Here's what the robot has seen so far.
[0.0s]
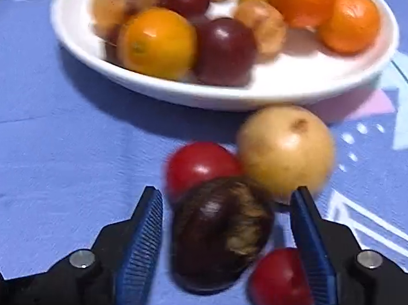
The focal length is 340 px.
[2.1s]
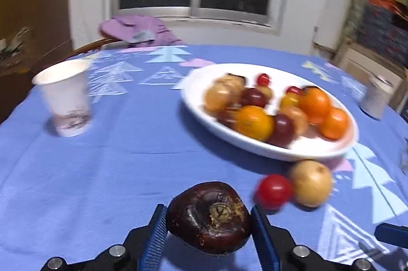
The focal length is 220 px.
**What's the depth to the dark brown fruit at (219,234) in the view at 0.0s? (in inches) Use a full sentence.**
The dark brown fruit at (219,234) in the view at 0.0s sits 4.2 in from the camera.

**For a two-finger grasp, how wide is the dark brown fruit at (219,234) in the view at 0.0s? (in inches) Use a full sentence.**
Side to side, the width of the dark brown fruit at (219,234) in the view at 0.0s is about 1.4 in.

